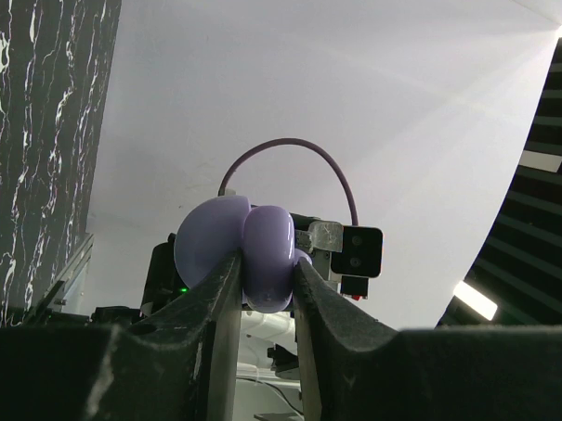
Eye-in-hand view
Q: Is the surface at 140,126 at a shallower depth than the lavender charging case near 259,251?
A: Nope
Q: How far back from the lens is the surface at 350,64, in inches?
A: About 30.1 inches
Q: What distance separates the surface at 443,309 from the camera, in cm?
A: About 100.3 centimetres
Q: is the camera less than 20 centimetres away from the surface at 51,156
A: Nope
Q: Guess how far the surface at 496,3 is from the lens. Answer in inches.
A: About 32.0 inches
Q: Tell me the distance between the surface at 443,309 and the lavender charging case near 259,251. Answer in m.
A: About 1.012 metres
